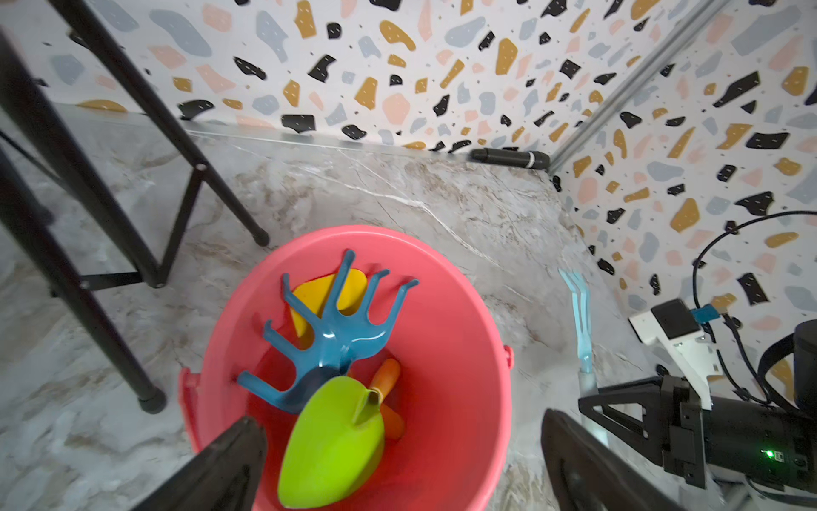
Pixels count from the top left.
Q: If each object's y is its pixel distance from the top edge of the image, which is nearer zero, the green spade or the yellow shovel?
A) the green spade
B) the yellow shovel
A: B
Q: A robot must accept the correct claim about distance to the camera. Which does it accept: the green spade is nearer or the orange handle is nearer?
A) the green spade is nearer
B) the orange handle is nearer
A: A
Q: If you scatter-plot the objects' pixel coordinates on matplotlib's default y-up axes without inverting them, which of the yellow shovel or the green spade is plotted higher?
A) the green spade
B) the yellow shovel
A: A
